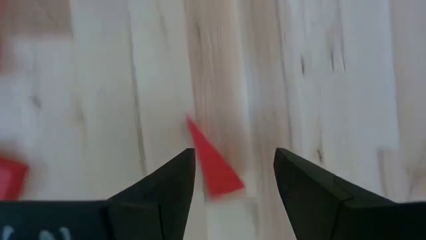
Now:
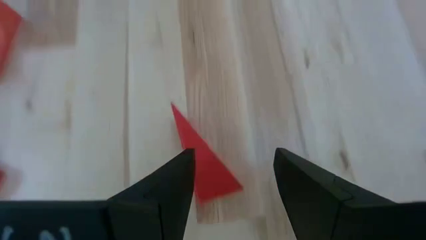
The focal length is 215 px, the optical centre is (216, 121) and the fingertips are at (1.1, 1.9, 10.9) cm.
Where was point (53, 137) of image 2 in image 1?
[68, 134]
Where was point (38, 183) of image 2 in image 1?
[62, 176]
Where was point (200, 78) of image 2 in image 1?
[205, 76]
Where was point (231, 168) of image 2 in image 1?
[233, 166]
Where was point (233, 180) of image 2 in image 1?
[236, 178]
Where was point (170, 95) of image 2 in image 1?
[178, 97]
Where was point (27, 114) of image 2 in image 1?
[37, 110]
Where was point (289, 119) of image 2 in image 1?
[283, 121]
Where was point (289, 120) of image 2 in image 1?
[283, 122]
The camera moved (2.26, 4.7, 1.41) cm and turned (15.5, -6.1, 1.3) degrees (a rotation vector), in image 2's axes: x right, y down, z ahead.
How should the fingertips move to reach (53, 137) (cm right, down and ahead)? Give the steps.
In image 1: (68, 134)
Lens distortion: small
With the camera's turn undone = (68, 134) rotated by (-15.5, 6.1, -1.3) degrees = (94, 195)
Parallax in y = 195 - 137 = 58 px
Pixels from centre = 195 - 121 = 74 px
Depth = (focal length · move down - pixels from centre · move ahead) / parallax = (215 · 4.7 - 74 · 1.41) / 58 = (1010.5 - 104.34) / 58 = 906.16 / 58 = 15.6 cm
Right of the camera ≈ -12.0 cm
Down from the camera ≈ 1.2 cm
Offset = (right, down, depth) - fingertips = (-12.0, 1.2, 15.6) - (1.1, 1.9, 10.9) = (-13.1, -0.7, 4.7) cm
Is that point where the fingertips would close? no
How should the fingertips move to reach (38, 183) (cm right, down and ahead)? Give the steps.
In image 1: (62, 176)
Lens distortion: small
With the camera's turn undone = (62, 176) rotated by (-15.5, 6.1, -1.3) degrees = (82, 241)
Parallax in y = 241 - 183 = 58 px
Pixels from centre = 241 - 121 = 120 px
Depth = (focal length · move down - pixels from centre · move ahead) / parallax = (215 · 4.7 - 120 · 1.41) / 58 = (1010.5 - 169.2) / 58 = 841.3 / 58 = 14.5 cm
Right of the camera = (x - centre x) · depth / focal length = (38 - 216) · 14.5 / 215 = -12.0 cm
Down from the camera = (y - centre y) · depth / focal length = (183 - 121) · 14.5 / 215 = 4.2 cm
Offset = (right, down, depth) - fingertips = (-12.0, 4.2, 14.5) - (1.1, 1.9, 10.9) = (-13.1, 2.3, 3.6) cm
Is that point where the fingertips would close? no
